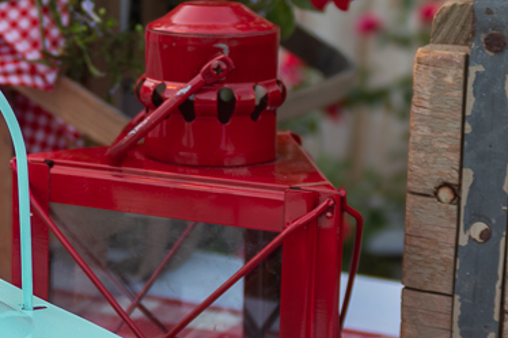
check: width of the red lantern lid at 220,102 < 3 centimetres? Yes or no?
no
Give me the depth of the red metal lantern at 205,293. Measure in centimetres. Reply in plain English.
From the viewpoint of this photo, the red metal lantern at 205,293 is 73.3 centimetres away.
